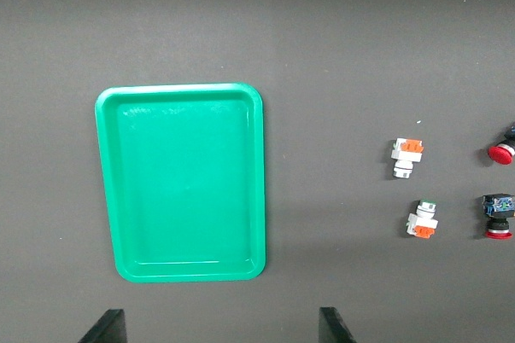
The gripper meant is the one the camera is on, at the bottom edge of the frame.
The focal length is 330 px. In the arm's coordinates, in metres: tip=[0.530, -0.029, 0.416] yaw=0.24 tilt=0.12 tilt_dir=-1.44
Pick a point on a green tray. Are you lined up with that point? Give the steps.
Green tray: pixel (182, 150)
Where the gripper would land: (241, 190)
Gap right in the picture ≈ -0.098 m
Gap up in the picture ≈ 0.071 m
Picture right, in the arm's axes = (cos(yaw), sin(yaw)) = (cos(0.24), sin(0.24)) = (0.971, 0.238)
Picture up, in the arm's axes = (-sin(yaw), cos(yaw)) = (-0.238, 0.971)
Move = gap right × picture right + gap up × picture up = -0.098 × (0.971, 0.238) + 0.071 × (-0.238, 0.971) = (-0.112, 0.046) m
Target = tip + move = (0.530, -0.029) + (-0.112, 0.046) = (0.418, 0.017) m
Distance to move = √((-0.112)² + 0.046²) = 0.121 m
Lined up (within 0.02 m)? 0.121 ≥ 0.02, so no
